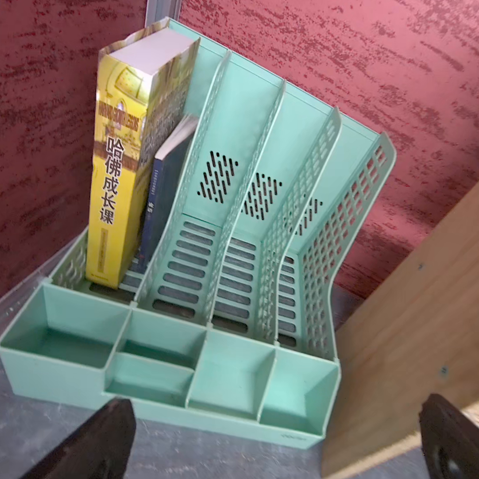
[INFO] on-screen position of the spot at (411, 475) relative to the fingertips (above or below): Below.
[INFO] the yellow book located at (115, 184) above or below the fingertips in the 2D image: Above.
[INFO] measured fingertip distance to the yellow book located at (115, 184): 274 mm.
